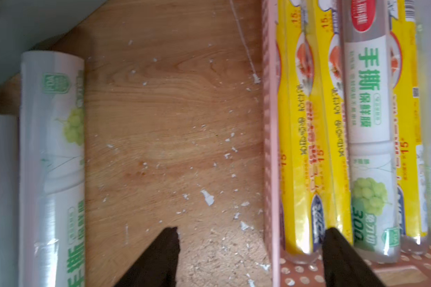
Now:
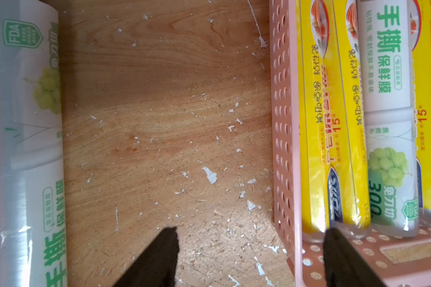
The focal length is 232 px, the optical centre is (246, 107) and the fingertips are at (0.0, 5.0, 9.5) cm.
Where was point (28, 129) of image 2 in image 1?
[58, 159]
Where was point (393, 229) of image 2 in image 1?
[375, 254]
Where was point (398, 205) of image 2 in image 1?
[378, 232]
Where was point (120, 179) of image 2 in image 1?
[131, 199]
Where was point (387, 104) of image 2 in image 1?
[368, 137]
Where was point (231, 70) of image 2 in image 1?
[227, 104]
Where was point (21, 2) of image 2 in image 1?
[56, 57]
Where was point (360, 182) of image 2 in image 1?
[342, 209]
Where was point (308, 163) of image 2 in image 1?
[293, 191]
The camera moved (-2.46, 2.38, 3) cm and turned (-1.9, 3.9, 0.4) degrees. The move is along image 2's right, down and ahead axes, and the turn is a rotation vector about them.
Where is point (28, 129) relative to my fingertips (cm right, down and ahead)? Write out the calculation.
Same point in image 1: (58, 159)
Lens distortion: small, but non-square pixels can throw off triangulation
Estimated depth: about 17.1 cm
Right of the camera = (x - centre x) * depth / focal length = (28 - 246) * 17.1 / 232 = -16.1 cm
Down from the camera = (y - centre y) * depth / focal length = (129 - 107) * 17.1 / 232 = 1.6 cm
From the fingertips = (right, down, depth) - fingertips = (-16.1, 1.6, 17.1) - (0.0, 5.0, 9.5) = (-16.1, -3.4, 7.6) cm
Between the fingers? no
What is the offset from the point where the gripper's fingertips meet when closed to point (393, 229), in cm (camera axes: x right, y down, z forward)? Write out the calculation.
Same point in image 1: (375, 254)
Lens distortion: small
With the camera's turn undone = (375, 254) rotated by (1.9, -3.9, -0.4) degrees = (354, 238)
Shift in x = 354 - 393 = -39 px
Pixels from centre = 354 - 246 = 108 px
Depth = (focal length * move right - pixels from centre * move ahead) / shift = (232 * (-2.46) - 108 * 3) / (-39) = (-570.72 - 324) / (-39) = -894.72 / (-39) = 22.9 cm
Right of the camera: about 14.6 cm
Down from the camera: about 11.3 cm
From the fingertips = (right, down, depth) - fingertips = (14.6, 11.3, 22.9) - (0.0, 5.0, 9.5) = (14.6, 6.3, 13.4) cm
Between the fingers? no
